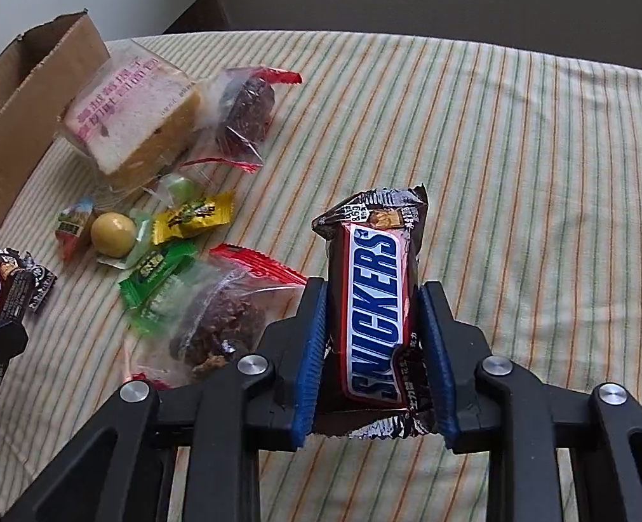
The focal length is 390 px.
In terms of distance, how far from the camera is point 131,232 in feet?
0.672

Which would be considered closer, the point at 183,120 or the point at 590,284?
the point at 590,284

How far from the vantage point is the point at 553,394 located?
0.073 metres

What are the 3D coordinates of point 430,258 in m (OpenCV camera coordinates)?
(0.049, 0.000, 0.172)

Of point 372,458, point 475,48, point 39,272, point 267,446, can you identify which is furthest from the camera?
point 475,48

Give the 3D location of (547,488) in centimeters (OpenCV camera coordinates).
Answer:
(3.4, 3.9, 4.7)

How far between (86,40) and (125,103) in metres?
0.142

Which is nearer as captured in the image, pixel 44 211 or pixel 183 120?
pixel 183 120

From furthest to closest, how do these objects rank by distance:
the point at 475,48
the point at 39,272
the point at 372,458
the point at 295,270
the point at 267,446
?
the point at 475,48
the point at 39,272
the point at 295,270
the point at 372,458
the point at 267,446

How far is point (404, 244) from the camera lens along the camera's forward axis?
0.120 meters

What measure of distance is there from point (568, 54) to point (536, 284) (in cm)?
64.4

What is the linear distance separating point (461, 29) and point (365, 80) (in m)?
0.518

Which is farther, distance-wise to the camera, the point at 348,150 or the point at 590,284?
the point at 348,150

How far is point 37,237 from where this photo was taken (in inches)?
8.98

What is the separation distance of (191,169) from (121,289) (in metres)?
0.080

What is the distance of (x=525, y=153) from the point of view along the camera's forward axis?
183mm

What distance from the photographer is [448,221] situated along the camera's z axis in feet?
0.582

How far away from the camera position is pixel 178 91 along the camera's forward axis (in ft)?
0.667

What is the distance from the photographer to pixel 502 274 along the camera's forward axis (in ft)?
0.523

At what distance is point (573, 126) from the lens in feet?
0.597

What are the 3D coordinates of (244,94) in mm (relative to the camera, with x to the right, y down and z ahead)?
(-44, -89, 197)

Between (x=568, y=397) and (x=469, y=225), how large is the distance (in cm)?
11.6

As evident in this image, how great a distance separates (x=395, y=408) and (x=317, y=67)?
222 mm
